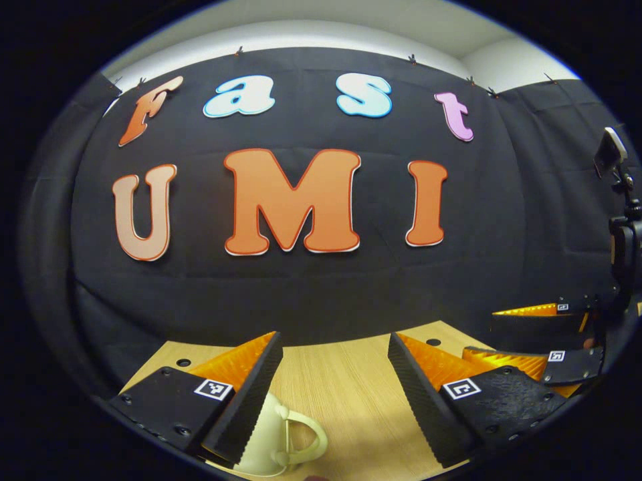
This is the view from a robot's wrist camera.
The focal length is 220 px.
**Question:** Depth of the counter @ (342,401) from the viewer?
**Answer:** Somewhere near 38.9 cm.

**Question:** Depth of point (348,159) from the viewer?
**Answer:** Somewhere near 54.8 cm.

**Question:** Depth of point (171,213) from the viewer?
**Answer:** Somewhere near 51.0 cm.

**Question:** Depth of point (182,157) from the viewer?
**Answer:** Somewhere near 49.3 cm.

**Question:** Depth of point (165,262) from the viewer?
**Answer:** Somewhere near 52.7 cm.

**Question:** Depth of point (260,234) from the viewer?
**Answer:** Somewhere near 55.5 cm.

